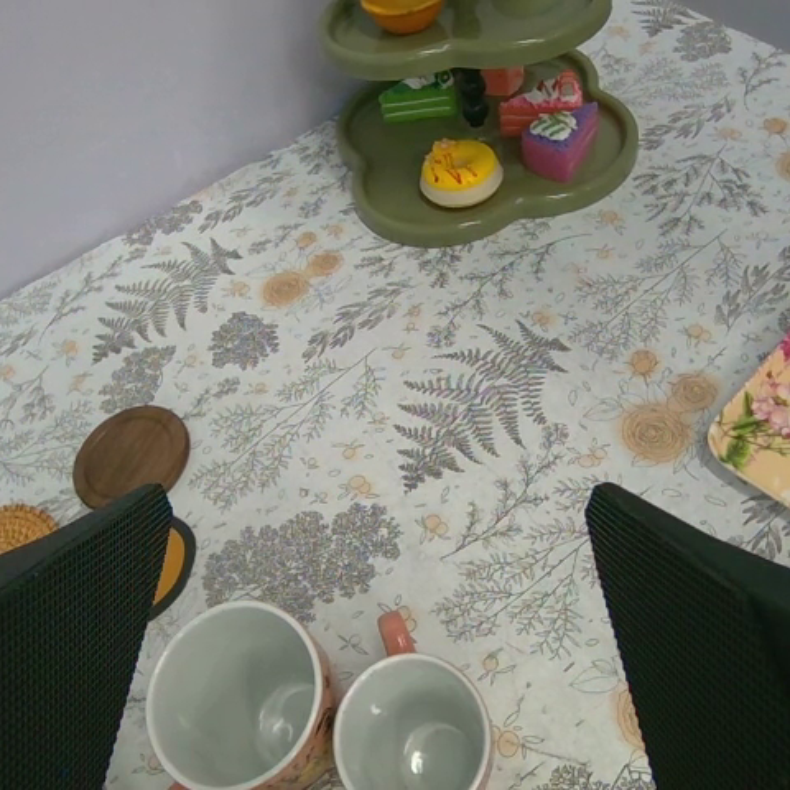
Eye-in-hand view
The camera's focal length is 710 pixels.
For a narrow frame that holds only half the photo, right or left, which half should go in so the pink cake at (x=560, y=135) is included?
right
Moving the pink cake which way, right or left, would make it less off-centre in the picture?
left
